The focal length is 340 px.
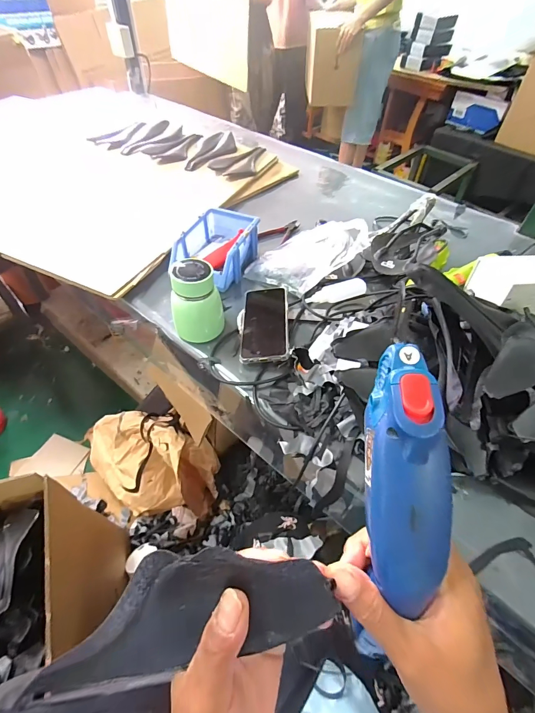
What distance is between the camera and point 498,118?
2.105 m

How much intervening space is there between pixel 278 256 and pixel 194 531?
0.837 m

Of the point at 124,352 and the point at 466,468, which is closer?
the point at 466,468

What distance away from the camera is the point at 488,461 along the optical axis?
42.3 cm

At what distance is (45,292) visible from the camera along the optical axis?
1.748 m

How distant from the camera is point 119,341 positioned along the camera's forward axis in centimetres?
144.6

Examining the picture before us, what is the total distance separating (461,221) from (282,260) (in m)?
0.552

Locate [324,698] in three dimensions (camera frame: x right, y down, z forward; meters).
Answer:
(0.062, 0.372, 0.374)

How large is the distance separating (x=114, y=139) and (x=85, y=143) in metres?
0.089

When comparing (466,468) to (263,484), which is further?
(263,484)

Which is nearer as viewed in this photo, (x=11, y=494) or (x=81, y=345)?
(x=11, y=494)

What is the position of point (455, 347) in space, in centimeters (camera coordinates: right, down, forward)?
(25.7, -1.3, 47.1)

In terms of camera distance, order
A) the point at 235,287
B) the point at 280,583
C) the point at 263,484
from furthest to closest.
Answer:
the point at 263,484 → the point at 235,287 → the point at 280,583

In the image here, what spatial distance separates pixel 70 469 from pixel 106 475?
0.217 metres

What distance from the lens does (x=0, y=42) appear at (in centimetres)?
157.7

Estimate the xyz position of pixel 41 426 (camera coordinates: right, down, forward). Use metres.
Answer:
(-0.942, 0.294, 1.434)

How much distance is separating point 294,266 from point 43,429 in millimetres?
1346

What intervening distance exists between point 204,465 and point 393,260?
0.772 meters

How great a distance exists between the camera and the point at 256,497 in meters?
1.028

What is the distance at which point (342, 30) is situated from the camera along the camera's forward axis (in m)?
1.843

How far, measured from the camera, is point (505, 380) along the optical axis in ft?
1.314

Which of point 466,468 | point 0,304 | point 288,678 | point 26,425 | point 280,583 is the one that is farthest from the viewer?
point 0,304

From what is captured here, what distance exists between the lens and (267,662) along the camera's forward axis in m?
0.216
